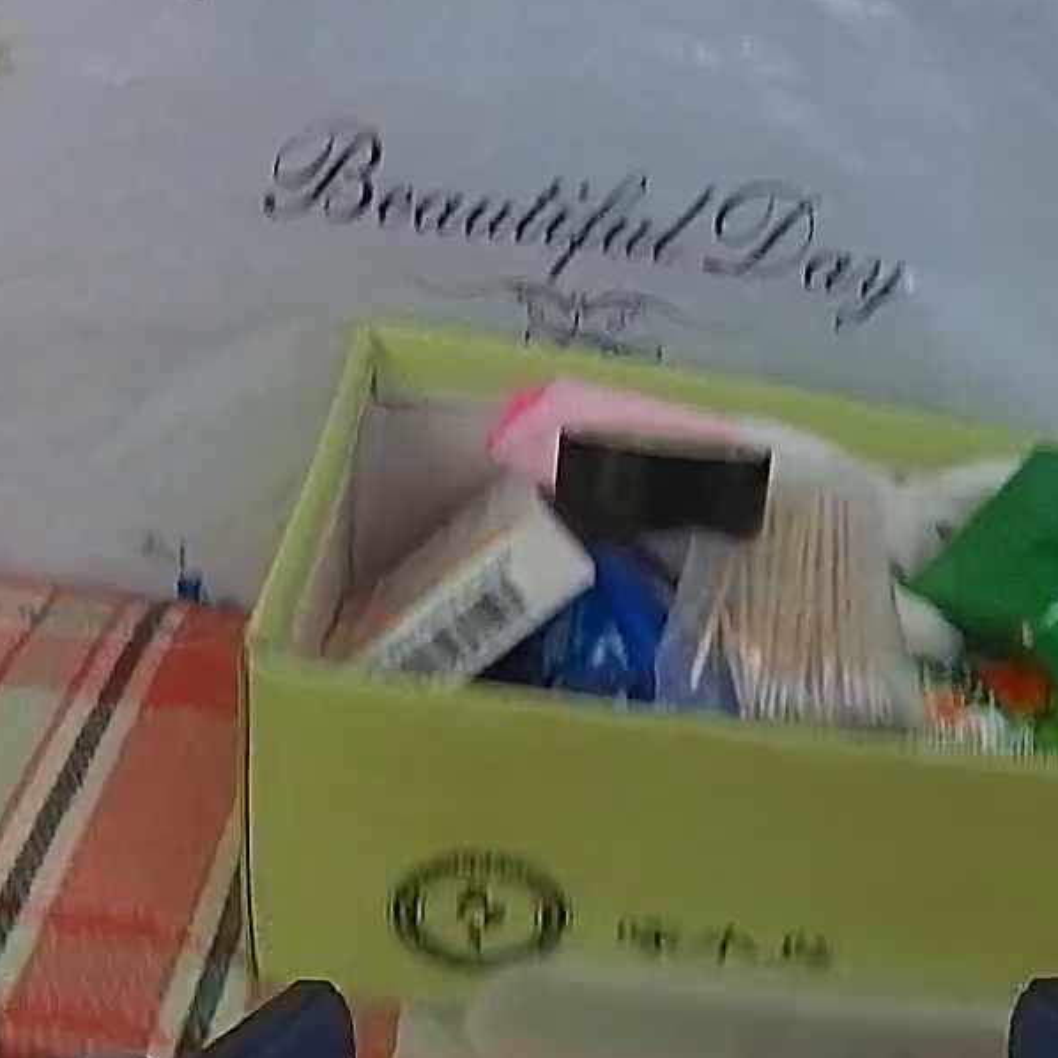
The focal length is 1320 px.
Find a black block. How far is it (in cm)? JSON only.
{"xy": [664, 487], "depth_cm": 27.7}
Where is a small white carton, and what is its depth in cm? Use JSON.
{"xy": [478, 590], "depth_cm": 26.3}
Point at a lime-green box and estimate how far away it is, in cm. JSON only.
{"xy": [841, 864], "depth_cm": 25.3}
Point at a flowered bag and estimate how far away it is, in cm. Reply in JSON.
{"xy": [522, 85], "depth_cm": 31.1}
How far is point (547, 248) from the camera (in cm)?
33.7
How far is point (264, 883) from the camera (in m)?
0.248
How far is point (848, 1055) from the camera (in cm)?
27.1
